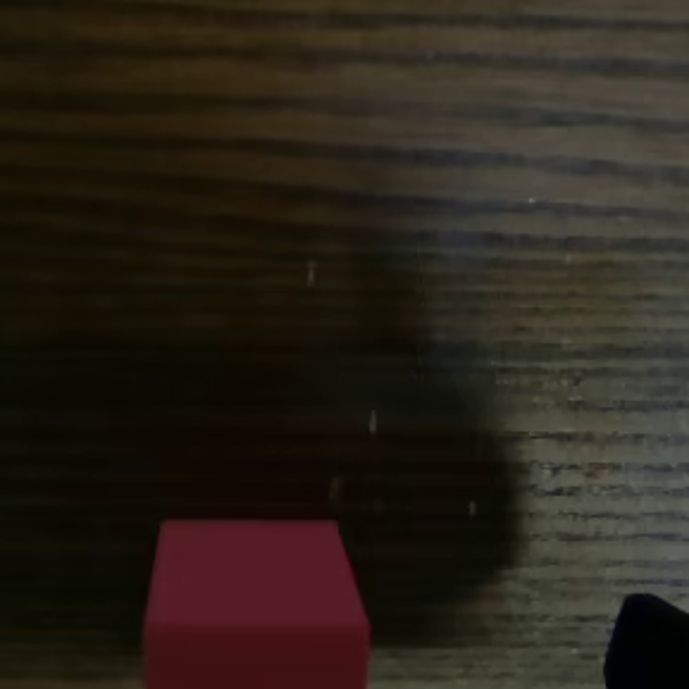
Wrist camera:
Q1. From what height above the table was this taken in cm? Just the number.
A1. 10.6

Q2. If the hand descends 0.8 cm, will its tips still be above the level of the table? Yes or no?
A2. yes

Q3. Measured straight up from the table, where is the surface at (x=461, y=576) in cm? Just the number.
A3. 0.0

